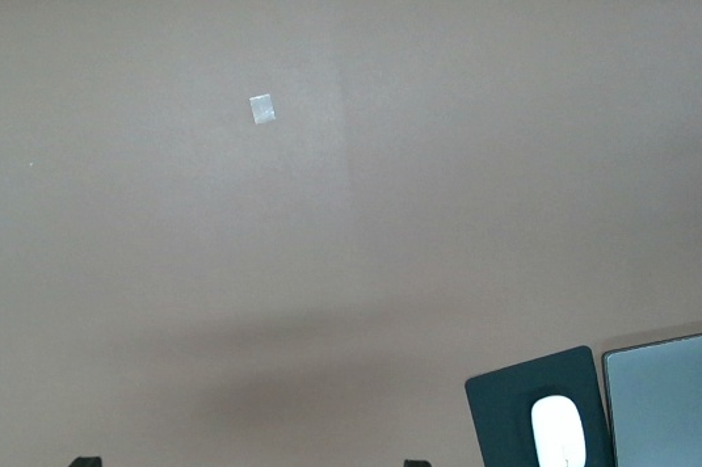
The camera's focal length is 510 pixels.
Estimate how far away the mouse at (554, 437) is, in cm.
61.2
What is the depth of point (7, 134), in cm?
59.0
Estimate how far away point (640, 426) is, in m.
0.630
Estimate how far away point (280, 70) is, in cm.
57.8
